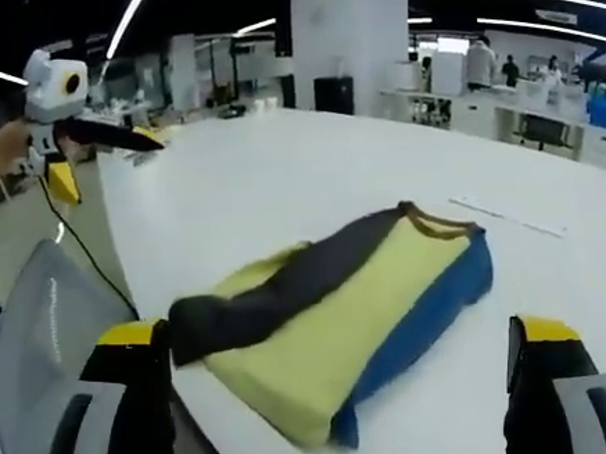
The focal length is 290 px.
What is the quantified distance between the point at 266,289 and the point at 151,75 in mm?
6927

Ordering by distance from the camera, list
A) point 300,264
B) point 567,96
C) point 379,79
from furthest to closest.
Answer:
point 379,79, point 567,96, point 300,264

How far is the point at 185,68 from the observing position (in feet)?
18.664

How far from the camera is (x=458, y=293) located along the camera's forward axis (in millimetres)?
302

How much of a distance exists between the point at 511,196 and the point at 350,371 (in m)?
0.538

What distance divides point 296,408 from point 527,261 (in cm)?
38.6

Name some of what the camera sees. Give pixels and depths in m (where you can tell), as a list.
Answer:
- table (595, 263)
- garment (344, 318): 0.324 m
- thin pale strip (513, 217): 0.460 m

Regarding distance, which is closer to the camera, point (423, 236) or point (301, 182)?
point (423, 236)

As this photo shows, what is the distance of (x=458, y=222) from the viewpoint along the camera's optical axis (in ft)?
1.527

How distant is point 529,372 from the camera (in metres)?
0.062

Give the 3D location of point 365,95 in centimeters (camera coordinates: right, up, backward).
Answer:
(63.2, 136.9, -278.7)

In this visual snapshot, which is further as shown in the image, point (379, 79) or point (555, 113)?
point (379, 79)

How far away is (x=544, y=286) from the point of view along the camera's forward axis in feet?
0.990

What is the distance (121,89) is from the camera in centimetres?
507.9

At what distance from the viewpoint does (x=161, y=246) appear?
500 mm

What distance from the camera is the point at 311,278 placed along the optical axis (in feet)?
1.233

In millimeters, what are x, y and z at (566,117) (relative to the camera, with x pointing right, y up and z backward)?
(1988, 781, -1435)

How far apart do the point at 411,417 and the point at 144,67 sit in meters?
7.202
